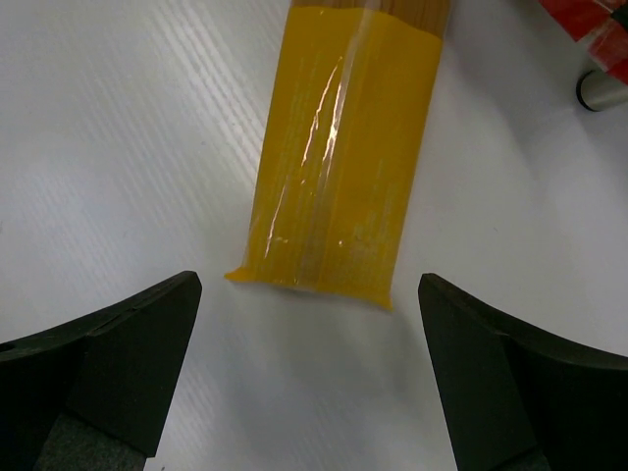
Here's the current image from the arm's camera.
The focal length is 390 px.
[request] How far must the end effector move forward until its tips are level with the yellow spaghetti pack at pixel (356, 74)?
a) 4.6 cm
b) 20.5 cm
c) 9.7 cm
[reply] c
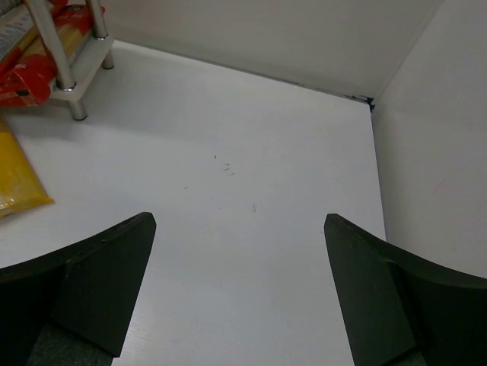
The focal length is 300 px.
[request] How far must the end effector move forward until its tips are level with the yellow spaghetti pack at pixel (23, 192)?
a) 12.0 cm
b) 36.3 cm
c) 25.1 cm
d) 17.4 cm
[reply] d
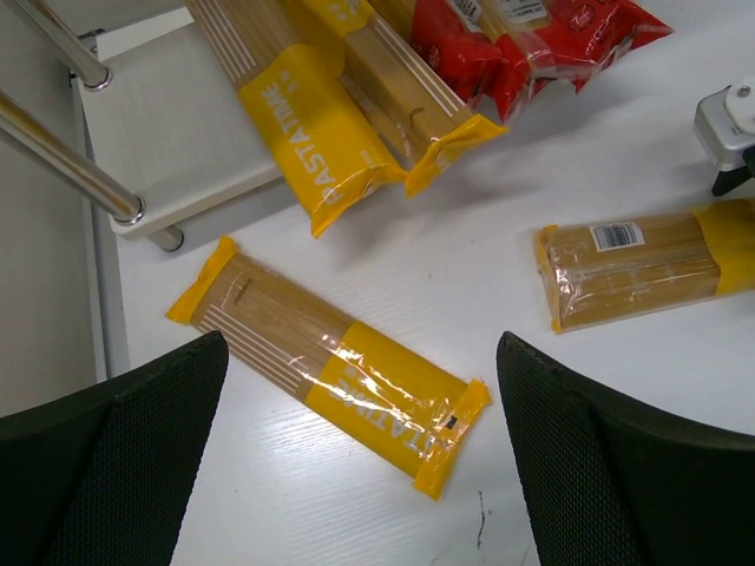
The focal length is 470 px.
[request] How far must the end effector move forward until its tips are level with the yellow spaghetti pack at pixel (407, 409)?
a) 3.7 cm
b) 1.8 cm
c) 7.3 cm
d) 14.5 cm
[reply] c
